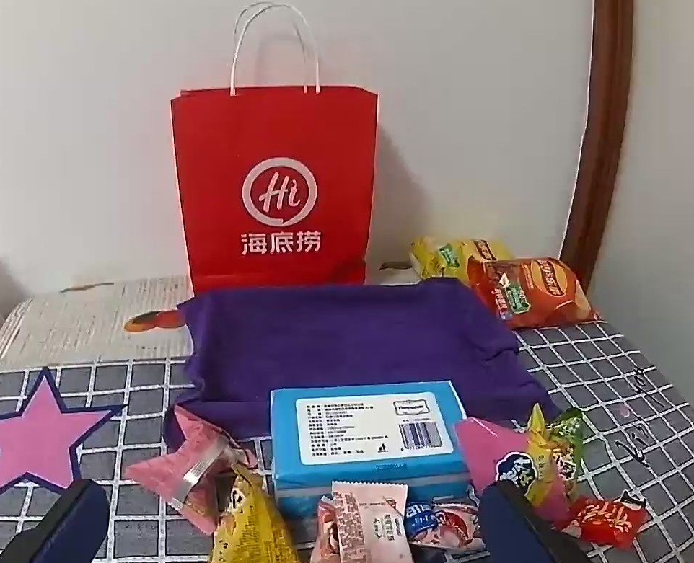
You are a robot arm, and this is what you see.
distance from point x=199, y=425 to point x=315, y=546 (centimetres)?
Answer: 12.7 cm
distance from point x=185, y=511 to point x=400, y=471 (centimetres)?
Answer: 16.5 cm
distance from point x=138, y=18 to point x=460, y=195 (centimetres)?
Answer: 55.0 cm
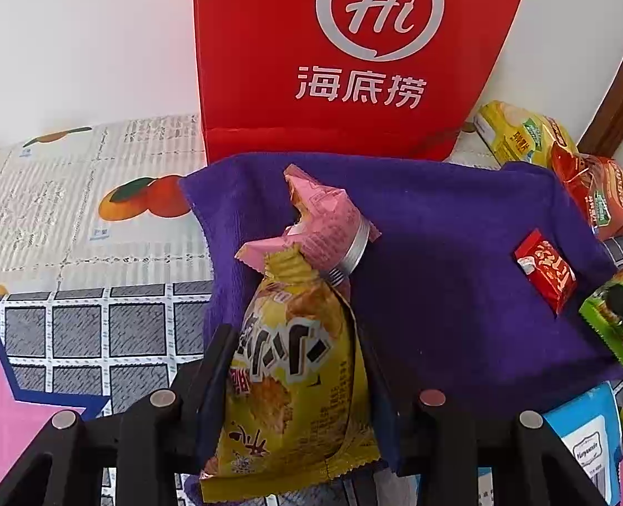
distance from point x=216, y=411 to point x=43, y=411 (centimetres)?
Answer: 15.8 cm
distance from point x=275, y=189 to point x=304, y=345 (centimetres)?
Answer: 16.7 cm
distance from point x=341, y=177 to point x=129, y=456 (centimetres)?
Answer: 22.9 cm
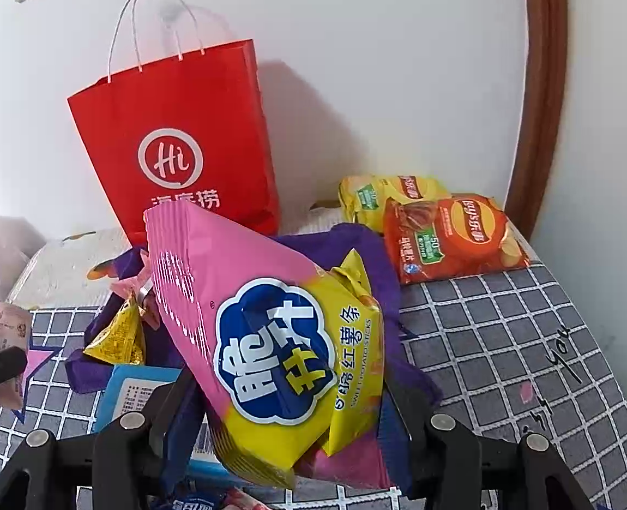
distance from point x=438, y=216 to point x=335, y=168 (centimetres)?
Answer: 20.8 cm
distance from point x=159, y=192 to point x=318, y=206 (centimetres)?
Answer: 25.3 cm
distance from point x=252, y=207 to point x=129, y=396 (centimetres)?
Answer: 27.5 cm
